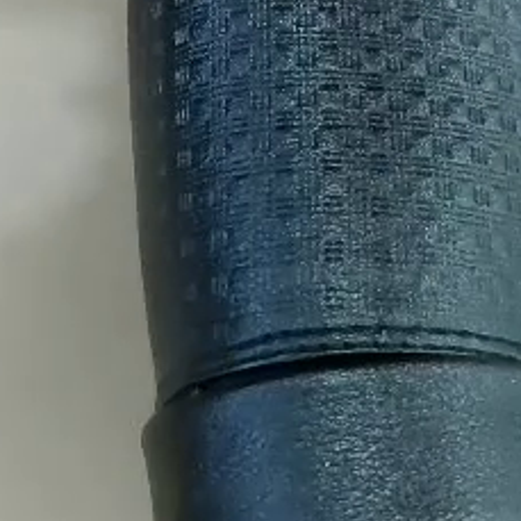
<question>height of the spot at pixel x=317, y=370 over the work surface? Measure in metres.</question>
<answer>Its height is 0.083 m.</answer>
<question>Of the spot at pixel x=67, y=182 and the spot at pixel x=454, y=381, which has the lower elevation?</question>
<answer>It's the spot at pixel x=67, y=182.</answer>
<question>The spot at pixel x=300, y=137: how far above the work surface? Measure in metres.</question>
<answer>Its height is 0.070 m.</answer>
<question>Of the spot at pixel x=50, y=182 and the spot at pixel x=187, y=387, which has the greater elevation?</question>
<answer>The spot at pixel x=187, y=387 is higher.</answer>
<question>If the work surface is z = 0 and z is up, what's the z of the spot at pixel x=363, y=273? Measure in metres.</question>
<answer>It's 0.079 m up.</answer>
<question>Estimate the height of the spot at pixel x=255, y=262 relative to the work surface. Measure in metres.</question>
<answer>It's 0.074 m up.</answer>
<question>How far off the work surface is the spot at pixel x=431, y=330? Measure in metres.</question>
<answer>Its height is 0.083 m.</answer>
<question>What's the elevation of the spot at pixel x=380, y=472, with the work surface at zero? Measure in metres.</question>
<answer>Its height is 0.091 m.</answer>
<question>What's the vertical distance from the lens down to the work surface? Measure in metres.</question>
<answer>The camera is at 0.166 m.</answer>
